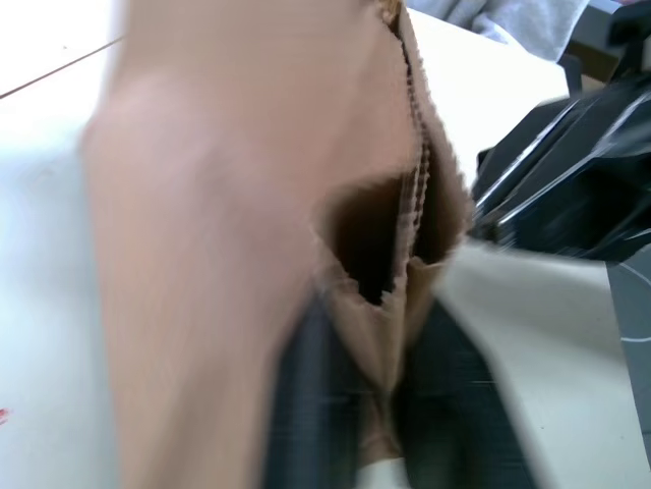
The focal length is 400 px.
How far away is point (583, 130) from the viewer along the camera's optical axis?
0.093 m

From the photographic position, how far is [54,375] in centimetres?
14.3

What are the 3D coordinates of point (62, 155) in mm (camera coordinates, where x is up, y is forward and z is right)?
(48, 210, -140)

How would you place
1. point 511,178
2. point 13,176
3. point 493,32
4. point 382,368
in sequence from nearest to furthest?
point 382,368 < point 511,178 < point 13,176 < point 493,32

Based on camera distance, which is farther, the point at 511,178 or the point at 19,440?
the point at 19,440

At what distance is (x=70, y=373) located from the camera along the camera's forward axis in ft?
0.472

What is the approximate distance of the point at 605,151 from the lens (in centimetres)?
8.8

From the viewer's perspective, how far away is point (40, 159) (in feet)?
0.674

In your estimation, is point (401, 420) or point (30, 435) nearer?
point (401, 420)

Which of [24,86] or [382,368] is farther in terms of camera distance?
[24,86]

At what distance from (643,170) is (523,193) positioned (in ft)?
0.094

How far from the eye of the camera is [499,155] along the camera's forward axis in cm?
10.1

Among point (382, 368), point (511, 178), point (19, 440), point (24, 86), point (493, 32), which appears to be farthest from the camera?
point (493, 32)

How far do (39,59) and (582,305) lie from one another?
37.6cm

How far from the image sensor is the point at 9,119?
21.8cm

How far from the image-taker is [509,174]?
0.094 meters

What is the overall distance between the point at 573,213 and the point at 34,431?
175 millimetres

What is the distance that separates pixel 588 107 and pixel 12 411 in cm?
19.7

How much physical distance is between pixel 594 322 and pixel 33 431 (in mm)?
272

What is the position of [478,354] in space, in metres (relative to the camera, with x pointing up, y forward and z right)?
(-0.018, 0.067, 0.026)

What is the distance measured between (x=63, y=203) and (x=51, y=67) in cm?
12.7

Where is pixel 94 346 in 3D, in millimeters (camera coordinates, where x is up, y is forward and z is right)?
(-39, 150, -88)

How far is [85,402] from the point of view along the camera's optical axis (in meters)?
0.139
